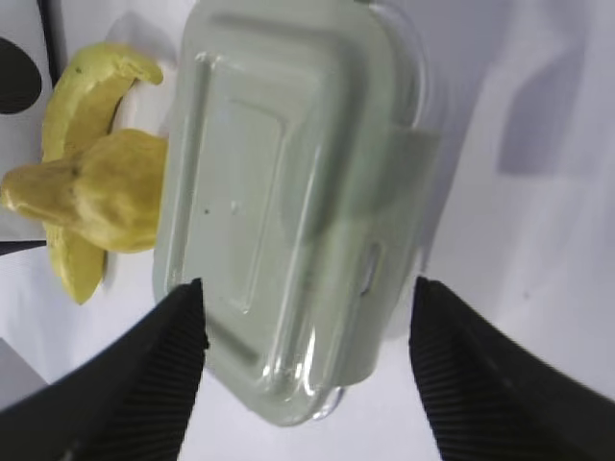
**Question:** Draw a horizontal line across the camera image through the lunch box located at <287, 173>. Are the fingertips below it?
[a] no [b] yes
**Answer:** b

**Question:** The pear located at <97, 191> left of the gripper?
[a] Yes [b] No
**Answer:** a

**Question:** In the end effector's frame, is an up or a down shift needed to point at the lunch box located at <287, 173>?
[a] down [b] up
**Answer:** b

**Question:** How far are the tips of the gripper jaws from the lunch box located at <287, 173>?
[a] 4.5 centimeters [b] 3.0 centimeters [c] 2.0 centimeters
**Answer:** a

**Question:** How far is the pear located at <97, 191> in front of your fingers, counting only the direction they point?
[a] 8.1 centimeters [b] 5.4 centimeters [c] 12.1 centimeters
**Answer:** c

